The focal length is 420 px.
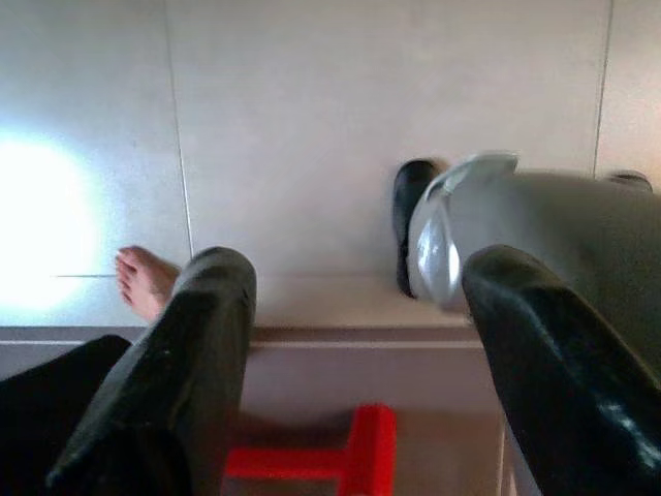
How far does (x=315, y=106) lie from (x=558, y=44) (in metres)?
0.335

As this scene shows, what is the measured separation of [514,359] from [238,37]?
2.094 ft

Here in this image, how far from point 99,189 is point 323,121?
39.3cm

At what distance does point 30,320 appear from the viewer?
2.591 ft

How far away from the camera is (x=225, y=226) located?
672 mm

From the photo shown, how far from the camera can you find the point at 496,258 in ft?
0.305

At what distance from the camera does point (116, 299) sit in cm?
73.7

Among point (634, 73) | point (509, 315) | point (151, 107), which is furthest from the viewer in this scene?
point (151, 107)

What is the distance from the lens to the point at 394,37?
573mm

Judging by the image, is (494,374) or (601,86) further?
(601,86)

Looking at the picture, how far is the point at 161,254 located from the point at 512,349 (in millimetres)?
702

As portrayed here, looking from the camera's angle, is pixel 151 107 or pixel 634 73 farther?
pixel 151 107

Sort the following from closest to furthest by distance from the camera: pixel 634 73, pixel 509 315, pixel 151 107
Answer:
1. pixel 509 315
2. pixel 634 73
3. pixel 151 107

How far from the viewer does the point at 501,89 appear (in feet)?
1.882

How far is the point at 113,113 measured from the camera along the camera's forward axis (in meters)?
0.657

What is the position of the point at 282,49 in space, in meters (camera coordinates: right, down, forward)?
(-0.075, -0.282, 0.594)

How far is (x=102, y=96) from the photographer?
65.3 centimetres

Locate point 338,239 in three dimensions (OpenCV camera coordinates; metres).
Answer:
(0.005, -0.014, 0.646)

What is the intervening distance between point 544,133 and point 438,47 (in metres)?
0.190

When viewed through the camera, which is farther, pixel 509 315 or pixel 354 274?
pixel 354 274

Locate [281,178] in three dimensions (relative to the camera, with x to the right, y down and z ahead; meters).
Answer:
(-0.081, -0.105, 0.635)

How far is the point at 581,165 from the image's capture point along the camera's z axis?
585mm

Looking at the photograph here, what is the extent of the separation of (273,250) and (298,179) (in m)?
0.121
